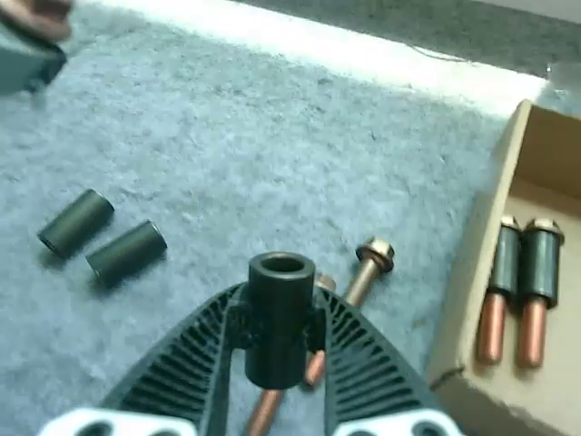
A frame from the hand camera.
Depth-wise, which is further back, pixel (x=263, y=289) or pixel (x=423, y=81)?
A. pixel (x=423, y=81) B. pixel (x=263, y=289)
A. pixel (x=423, y=81)
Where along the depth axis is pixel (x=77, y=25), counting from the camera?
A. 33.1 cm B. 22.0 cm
A. 33.1 cm
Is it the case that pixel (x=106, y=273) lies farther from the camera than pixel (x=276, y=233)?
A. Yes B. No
B. No
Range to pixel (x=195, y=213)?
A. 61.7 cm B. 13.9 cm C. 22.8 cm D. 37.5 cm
C. 22.8 cm
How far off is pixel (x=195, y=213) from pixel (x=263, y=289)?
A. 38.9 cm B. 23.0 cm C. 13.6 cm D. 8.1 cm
C. 13.6 cm
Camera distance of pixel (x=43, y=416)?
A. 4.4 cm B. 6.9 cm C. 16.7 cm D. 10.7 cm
C. 16.7 cm
